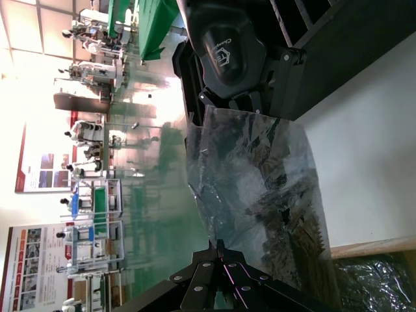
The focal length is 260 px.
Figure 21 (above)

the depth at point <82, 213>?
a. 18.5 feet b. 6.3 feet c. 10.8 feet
a. 18.5 feet

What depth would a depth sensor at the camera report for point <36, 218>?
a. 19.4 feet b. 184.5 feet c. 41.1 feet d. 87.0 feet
a. 19.4 feet

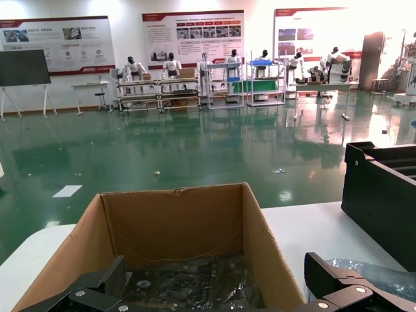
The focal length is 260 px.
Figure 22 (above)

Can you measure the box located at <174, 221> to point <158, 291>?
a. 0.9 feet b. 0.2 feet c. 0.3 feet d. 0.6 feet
c. 0.3 feet

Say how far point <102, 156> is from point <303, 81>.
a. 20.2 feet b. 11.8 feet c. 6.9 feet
b. 11.8 feet

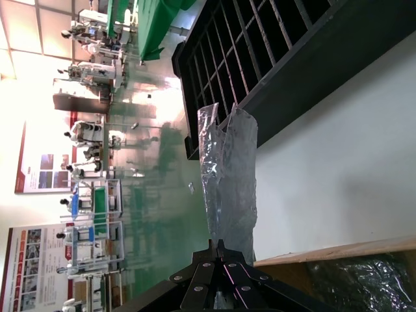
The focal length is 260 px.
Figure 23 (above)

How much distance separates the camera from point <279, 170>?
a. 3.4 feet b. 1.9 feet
b. 1.9 feet

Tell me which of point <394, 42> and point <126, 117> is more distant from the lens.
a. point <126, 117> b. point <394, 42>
a. point <126, 117>

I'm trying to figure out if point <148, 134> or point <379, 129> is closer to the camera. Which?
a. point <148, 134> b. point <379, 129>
b. point <379, 129>

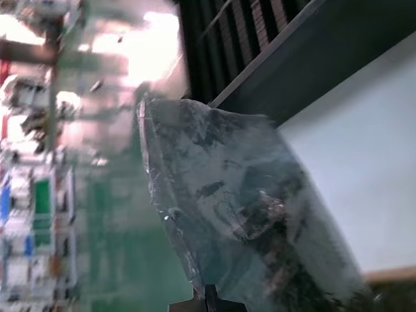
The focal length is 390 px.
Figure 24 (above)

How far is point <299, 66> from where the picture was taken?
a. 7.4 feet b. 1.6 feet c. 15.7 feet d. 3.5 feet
b. 1.6 feet

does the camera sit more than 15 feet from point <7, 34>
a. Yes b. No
a. Yes

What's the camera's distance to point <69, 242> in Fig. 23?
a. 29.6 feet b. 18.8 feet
b. 18.8 feet

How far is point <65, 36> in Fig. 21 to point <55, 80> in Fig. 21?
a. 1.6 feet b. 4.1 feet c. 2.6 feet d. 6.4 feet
b. 4.1 feet

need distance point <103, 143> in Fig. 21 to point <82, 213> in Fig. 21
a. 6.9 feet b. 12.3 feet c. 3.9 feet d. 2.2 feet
a. 6.9 feet

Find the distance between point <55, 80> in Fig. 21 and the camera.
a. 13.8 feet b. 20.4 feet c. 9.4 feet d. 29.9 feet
b. 20.4 feet

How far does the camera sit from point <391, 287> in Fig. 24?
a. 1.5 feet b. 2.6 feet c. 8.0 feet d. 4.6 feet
a. 1.5 feet

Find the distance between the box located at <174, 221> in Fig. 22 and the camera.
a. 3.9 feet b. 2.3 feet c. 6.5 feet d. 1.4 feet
d. 1.4 feet

